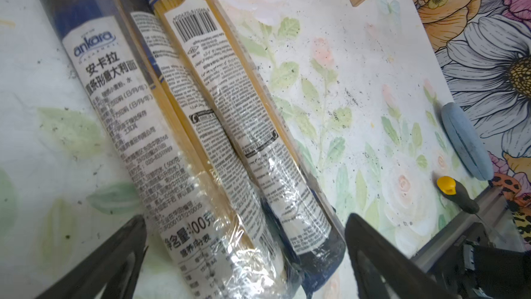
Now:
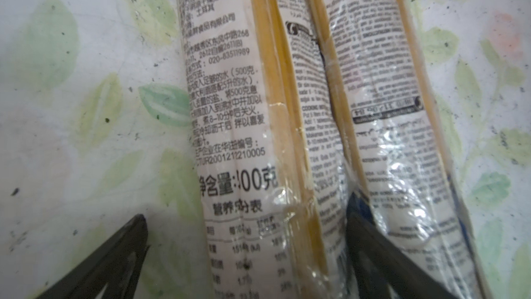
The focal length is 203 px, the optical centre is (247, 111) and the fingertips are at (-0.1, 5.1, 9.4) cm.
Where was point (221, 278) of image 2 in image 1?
[199, 291]
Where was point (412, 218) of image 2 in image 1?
[288, 200]
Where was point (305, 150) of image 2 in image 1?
[224, 190]
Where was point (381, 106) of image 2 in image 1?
[256, 144]
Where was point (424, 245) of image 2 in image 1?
[297, 211]
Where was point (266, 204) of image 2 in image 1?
[212, 234]
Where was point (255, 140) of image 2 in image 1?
[193, 201]
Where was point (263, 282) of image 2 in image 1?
[224, 277]
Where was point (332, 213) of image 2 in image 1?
[250, 216]
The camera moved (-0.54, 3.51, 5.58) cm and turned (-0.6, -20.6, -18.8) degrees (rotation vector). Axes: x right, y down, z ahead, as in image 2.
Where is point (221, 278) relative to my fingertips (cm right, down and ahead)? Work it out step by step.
Same point in image 1: (199, 291)
Lens distortion: small, but non-square pixels can throw off triangulation
Estimated depth ≈ 7.9 cm
Right of the camera ≈ -1.0 cm
Down from the camera ≈ 6.1 cm
From the fingertips = (right, down, depth) - fingertips = (-1.0, 6.1, 7.9) - (-0.1, 5.1, 9.4) = (-0.9, 1.0, -1.5) cm
Between the fingers? yes
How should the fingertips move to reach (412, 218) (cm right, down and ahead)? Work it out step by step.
Same point in image 1: (288, 200)
Lens distortion: small
Corrected for the turn = (288, 200) rotated by (0.6, 20.6, 18.8) degrees = (335, 230)
Shift in x = 335 - 412 = -77 px
Pixels from centre = 335 - 247 = 88 px
Depth = (focal length · move right - pixels from centre · move ahead) / shift = (203 · (-0.54) - 88 · 5.58) / (-77) = (-109.62 - 491.04) / (-77) = -600.66 / (-77) = 7.8 cm
Right of the camera ≈ 6.4 cm
Down from the camera ≈ 3.8 cm
From the fingertips = (right, down, depth) - fingertips = (6.4, 3.8, 7.8) - (-0.1, 5.1, 9.4) = (6.5, -1.3, -1.6) cm
Between the fingers? no
